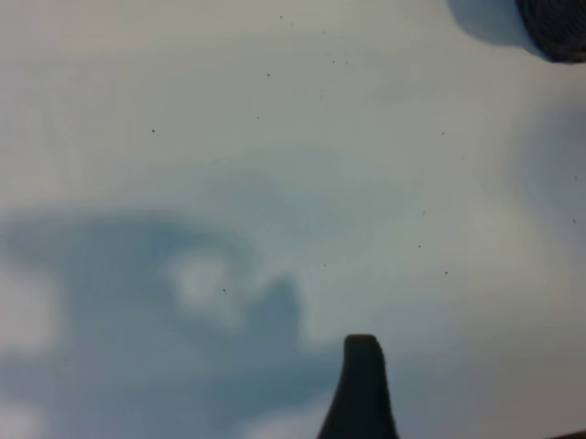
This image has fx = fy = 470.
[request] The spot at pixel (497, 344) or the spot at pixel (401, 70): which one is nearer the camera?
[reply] spot at pixel (497, 344)
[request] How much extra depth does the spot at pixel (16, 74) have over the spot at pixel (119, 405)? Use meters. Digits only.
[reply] 0.042
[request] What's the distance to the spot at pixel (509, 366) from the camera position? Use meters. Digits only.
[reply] 0.258
